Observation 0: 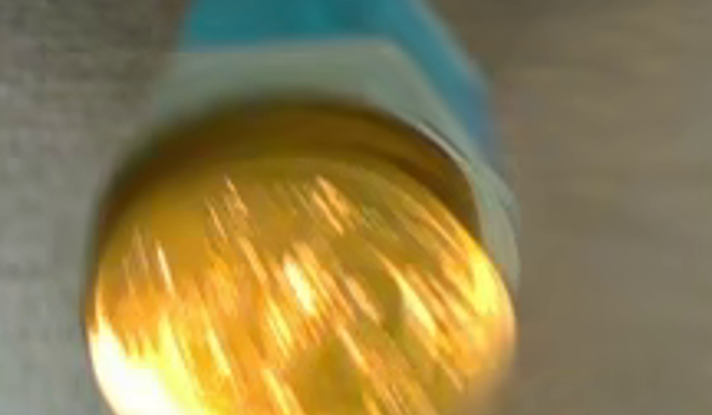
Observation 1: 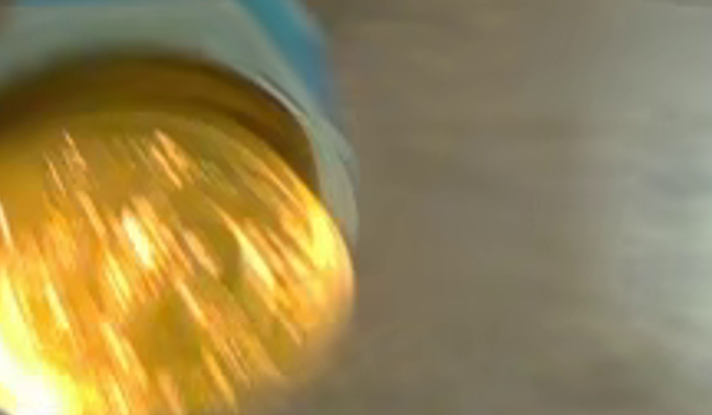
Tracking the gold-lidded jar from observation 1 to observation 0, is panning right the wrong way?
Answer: no
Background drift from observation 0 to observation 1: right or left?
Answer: left
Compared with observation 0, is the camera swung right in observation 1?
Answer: yes
